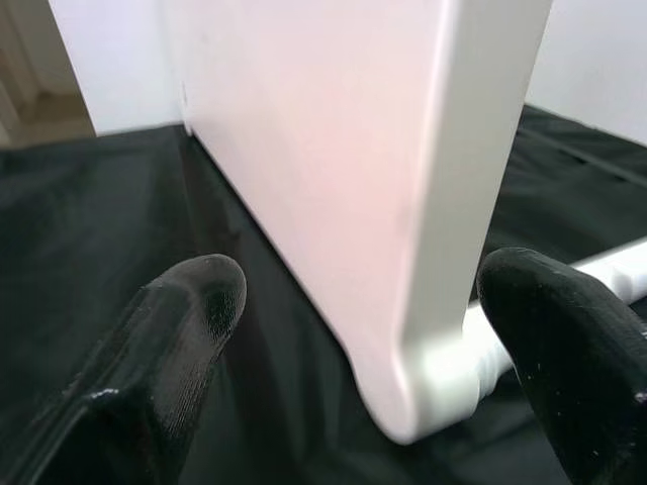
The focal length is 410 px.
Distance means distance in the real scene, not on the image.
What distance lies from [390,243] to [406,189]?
0.03 metres

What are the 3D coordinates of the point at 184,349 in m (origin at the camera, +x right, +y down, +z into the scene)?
(-0.024, 0.018, 0.069)

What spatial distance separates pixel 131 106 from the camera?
54.2cm

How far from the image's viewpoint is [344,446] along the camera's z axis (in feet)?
0.59

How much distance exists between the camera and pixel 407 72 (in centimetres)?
12.3

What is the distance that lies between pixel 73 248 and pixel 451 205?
299 millimetres

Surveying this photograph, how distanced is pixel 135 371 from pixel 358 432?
148 millimetres

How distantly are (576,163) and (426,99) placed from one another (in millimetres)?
374

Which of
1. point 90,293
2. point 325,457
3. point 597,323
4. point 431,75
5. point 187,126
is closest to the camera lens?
point 597,323

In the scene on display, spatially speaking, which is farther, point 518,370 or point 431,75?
point 431,75

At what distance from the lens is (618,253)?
24.1cm

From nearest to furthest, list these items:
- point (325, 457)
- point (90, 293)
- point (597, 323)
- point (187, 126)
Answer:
point (597, 323), point (325, 457), point (90, 293), point (187, 126)

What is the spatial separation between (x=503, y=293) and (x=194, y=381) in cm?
6.4

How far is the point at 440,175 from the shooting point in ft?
0.43

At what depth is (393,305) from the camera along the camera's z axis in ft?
0.54

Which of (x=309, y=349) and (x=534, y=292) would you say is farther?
(x=309, y=349)

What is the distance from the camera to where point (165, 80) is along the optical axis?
54.3 cm

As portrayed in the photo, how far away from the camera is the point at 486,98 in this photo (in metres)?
0.12

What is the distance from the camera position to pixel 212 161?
44.7cm

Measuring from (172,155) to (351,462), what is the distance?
1.299 ft

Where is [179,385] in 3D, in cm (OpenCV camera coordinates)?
(-2.4, 2.3, 6.6)

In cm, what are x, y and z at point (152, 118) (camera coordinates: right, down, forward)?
(-23.9, -17.2, 55.6)

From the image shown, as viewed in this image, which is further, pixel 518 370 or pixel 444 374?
pixel 444 374
